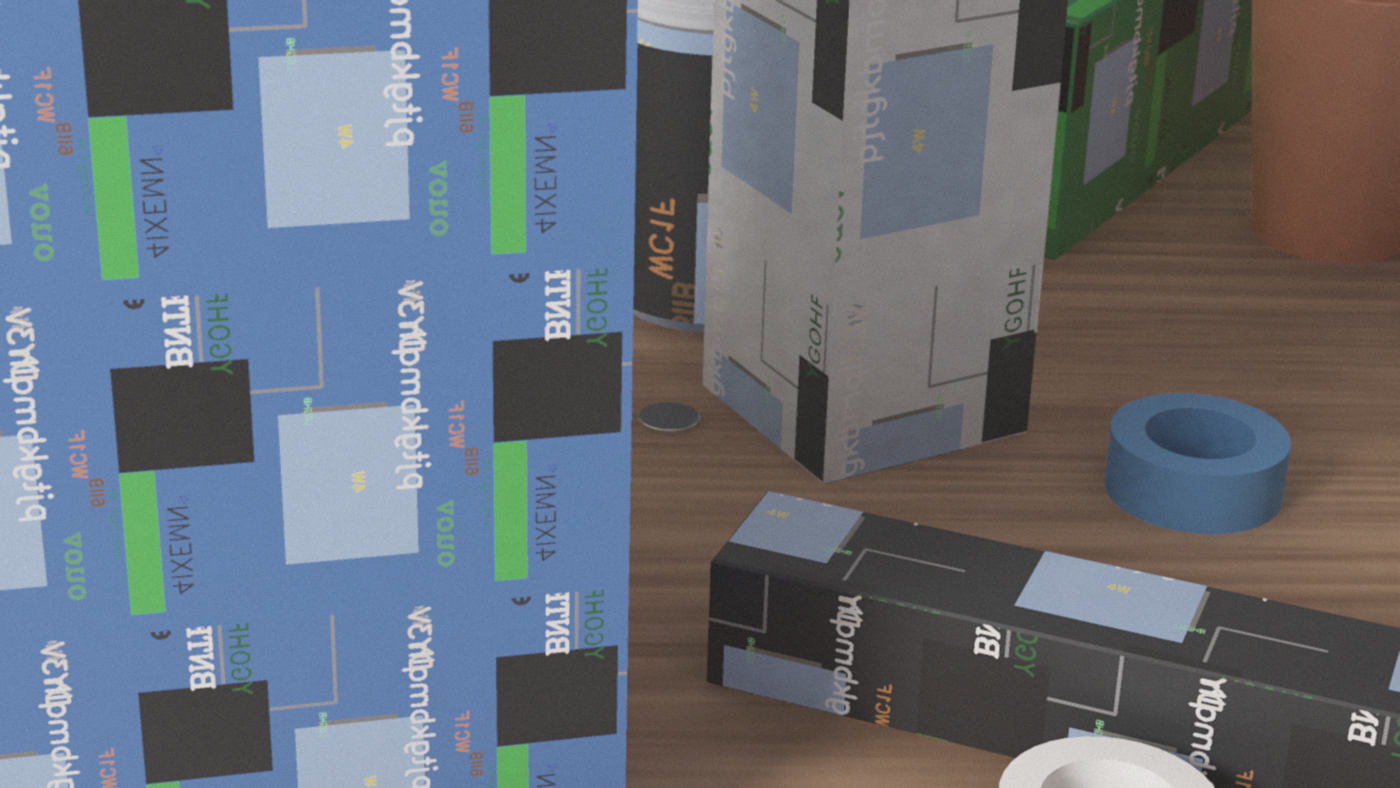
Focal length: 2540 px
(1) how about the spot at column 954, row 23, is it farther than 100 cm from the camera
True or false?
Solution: false
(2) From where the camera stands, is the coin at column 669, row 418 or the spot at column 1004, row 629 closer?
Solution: the spot at column 1004, row 629
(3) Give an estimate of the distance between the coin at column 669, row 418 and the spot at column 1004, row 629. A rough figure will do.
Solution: around 19 cm
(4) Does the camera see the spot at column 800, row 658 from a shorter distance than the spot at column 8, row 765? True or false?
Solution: false
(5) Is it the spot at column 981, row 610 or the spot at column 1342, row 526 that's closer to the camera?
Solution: the spot at column 981, row 610
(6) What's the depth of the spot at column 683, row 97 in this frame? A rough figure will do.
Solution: around 79 cm
